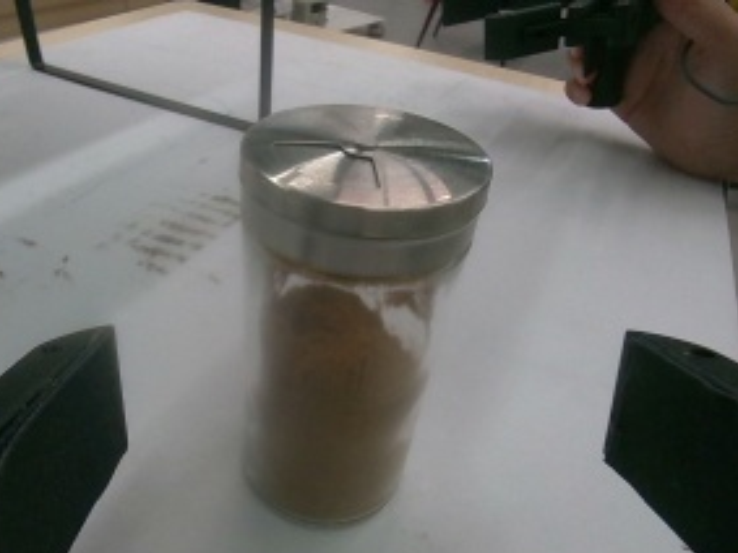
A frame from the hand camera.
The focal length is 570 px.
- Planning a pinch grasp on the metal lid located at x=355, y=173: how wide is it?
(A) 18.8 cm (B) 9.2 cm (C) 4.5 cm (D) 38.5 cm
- C
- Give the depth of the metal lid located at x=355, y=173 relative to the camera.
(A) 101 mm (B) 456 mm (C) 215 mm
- A
